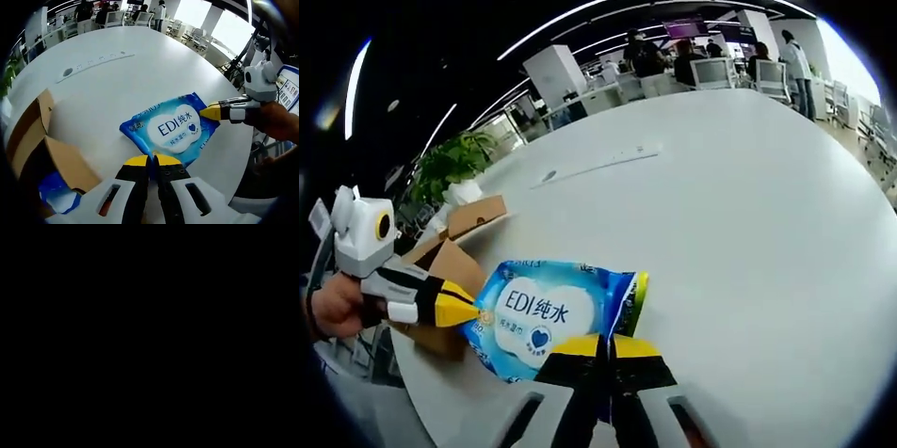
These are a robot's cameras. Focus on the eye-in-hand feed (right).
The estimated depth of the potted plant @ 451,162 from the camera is 0.535 metres.
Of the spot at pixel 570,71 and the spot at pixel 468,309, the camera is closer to the spot at pixel 468,309.
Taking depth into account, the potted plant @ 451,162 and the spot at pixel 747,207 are 0.786 metres apart.
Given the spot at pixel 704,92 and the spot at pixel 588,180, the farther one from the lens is the spot at pixel 704,92.
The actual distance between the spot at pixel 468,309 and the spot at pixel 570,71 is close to 5.731 metres.
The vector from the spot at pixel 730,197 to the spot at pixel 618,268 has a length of 0.148 metres.
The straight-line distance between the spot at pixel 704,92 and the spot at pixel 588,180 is 0.670 metres.
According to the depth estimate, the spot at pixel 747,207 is 0.168 metres from the camera.
